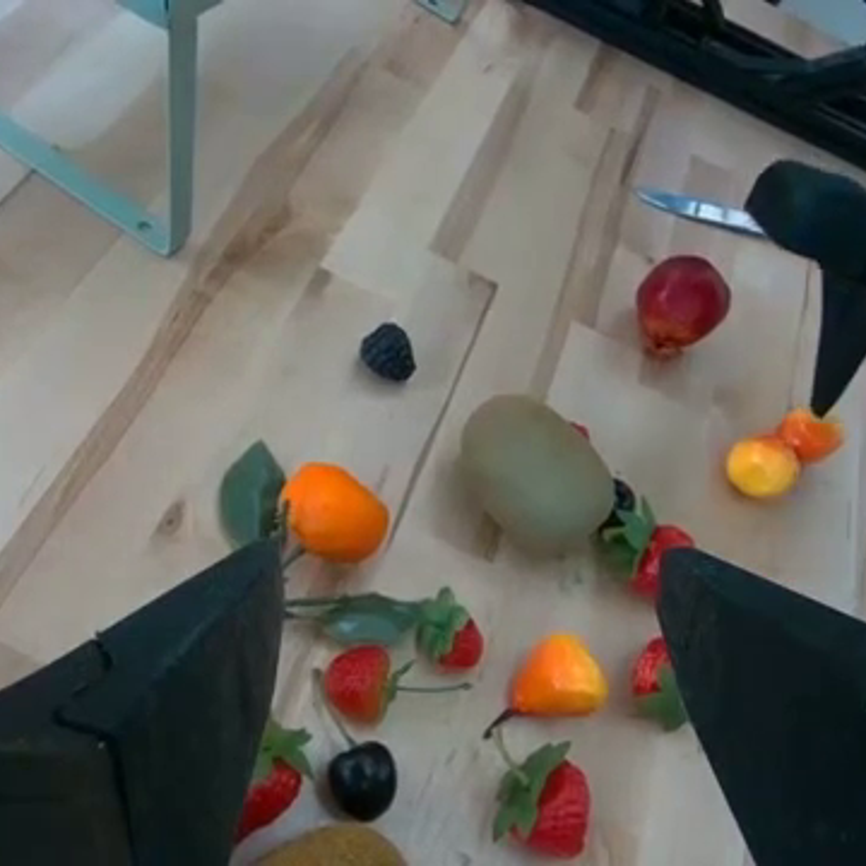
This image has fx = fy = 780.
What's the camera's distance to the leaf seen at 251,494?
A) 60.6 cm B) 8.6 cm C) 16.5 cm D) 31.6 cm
D) 31.6 cm
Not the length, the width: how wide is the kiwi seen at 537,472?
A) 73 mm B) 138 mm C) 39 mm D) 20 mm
A) 73 mm
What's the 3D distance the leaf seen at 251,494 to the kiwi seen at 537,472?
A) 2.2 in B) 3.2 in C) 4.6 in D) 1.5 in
C) 4.6 in
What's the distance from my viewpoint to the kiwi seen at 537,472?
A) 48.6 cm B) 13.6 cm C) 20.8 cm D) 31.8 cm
D) 31.8 cm
